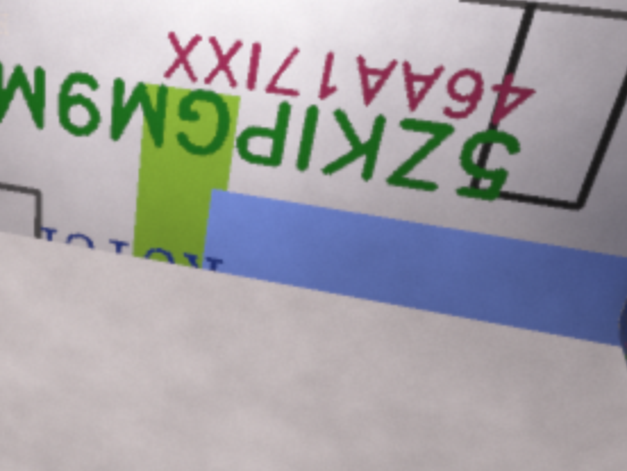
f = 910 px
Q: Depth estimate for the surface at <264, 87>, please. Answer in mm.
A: The depth is 285 millimetres.
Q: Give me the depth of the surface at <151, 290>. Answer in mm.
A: About 325 millimetres.
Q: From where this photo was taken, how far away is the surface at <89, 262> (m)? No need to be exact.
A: About 0.32 metres.
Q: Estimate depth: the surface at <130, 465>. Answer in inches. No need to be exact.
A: Close to 14 inches.
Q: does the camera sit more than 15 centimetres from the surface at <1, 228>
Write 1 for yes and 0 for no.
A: 1
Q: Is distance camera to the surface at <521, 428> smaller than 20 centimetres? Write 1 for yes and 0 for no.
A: 0
